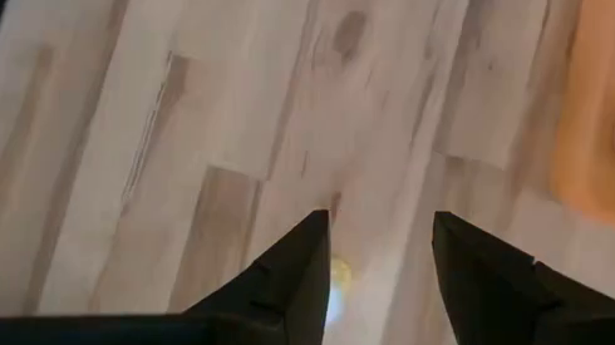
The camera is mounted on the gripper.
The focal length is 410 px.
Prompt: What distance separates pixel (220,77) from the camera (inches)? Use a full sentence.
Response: Pixel (220,77) sits 10.4 inches from the camera.

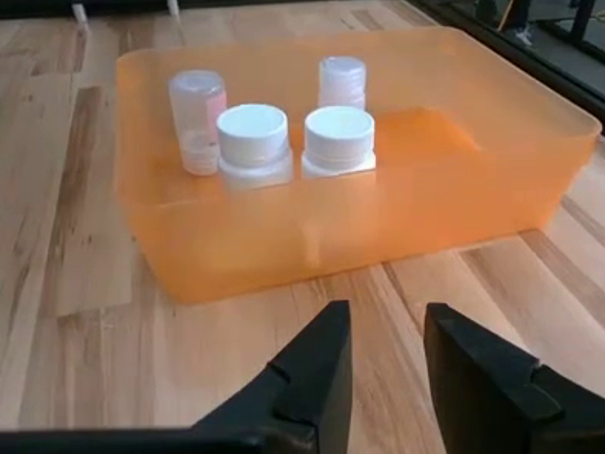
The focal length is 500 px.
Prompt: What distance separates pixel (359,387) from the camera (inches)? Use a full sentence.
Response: Pixel (359,387) sits 8.5 inches from the camera.

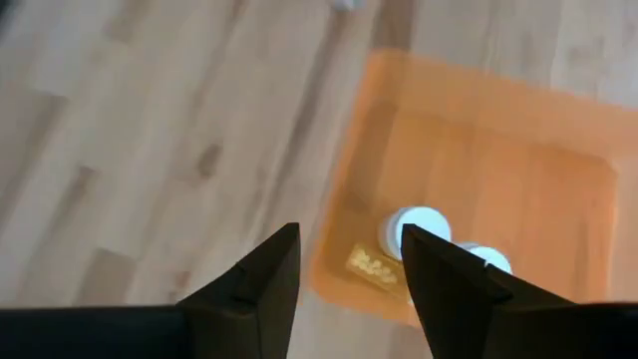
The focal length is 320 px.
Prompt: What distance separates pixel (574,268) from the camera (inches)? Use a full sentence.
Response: Pixel (574,268) sits 10.5 inches from the camera.

